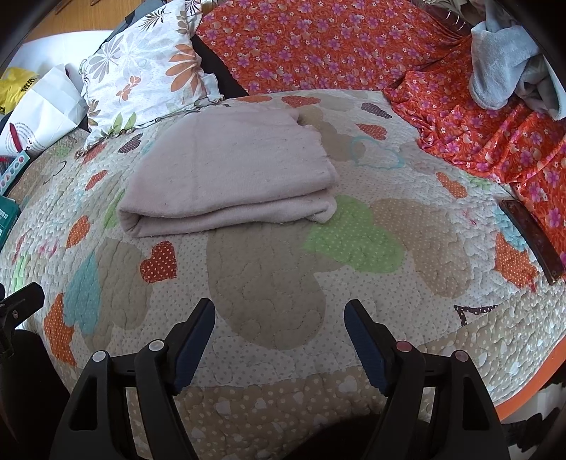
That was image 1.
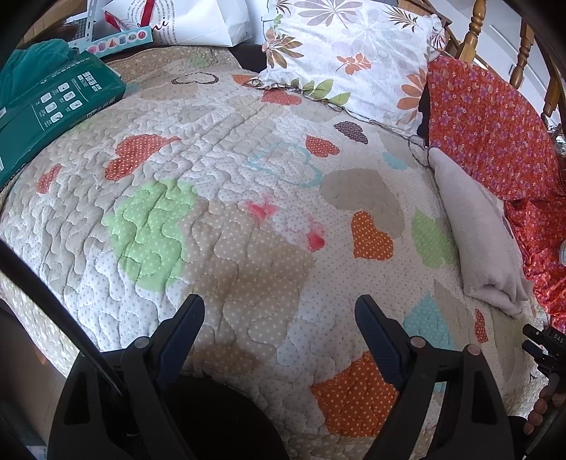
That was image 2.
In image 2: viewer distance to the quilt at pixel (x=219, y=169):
0.205 m
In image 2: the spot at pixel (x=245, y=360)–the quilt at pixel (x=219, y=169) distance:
0.173 m
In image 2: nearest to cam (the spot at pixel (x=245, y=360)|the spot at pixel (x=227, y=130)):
the spot at pixel (x=245, y=360)
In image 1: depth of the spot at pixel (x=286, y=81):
0.476 m
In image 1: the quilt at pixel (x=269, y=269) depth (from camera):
0.169 m
